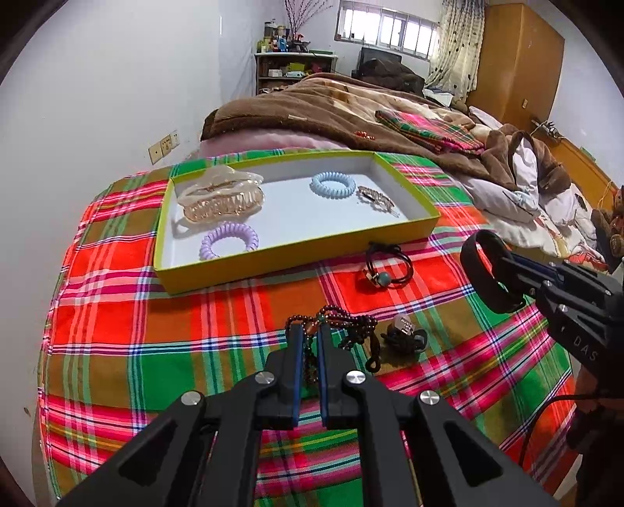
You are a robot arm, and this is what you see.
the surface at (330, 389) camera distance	0.07 meters
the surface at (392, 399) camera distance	0.07 meters
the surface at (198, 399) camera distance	0.06 meters
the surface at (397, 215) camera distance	0.27 meters
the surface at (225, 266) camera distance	0.18 meters
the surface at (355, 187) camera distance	0.29 meters
